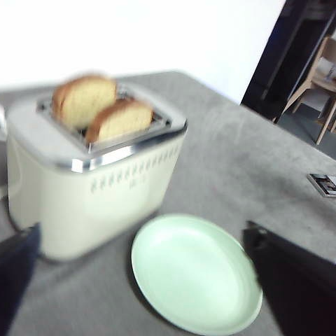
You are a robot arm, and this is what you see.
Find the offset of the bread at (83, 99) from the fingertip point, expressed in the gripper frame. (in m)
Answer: left: 0.082; up: 0.008; forward: 0.325
